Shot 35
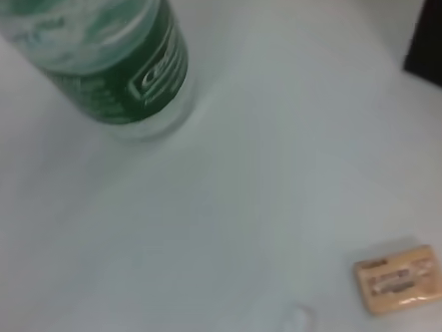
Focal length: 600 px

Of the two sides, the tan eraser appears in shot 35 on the right.
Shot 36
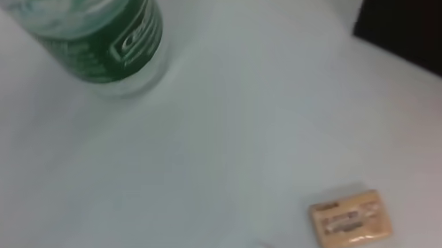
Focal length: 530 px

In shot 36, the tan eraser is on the right.
